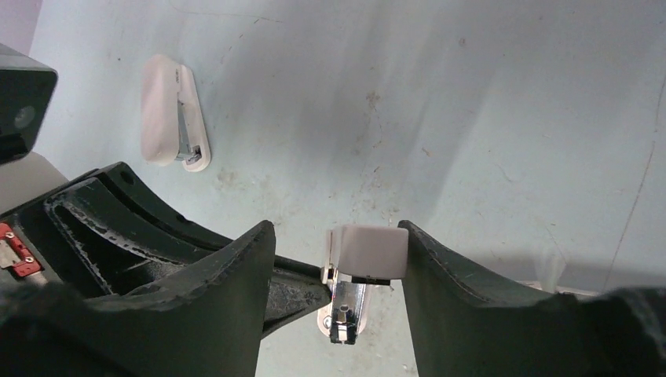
measured depth of the spot at pixel column 483, row 172 ... 9 in.
the spot at pixel column 555, row 205 depth estimate ... 8 in.
distance between the spot at pixel column 624, row 177 and the spot at pixel column 530, row 27 ... 4 in.
